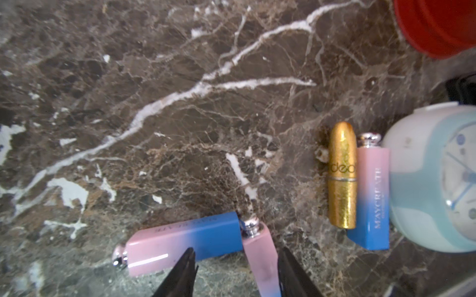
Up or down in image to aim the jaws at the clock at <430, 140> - up
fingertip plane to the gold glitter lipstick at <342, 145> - 5.0 cm
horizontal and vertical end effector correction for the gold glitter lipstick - right by 7.8 cm; up by 3.5 cm
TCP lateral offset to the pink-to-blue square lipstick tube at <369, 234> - right by 9.6 cm
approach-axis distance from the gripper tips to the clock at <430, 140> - 4.1 cm
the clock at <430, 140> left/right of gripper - right
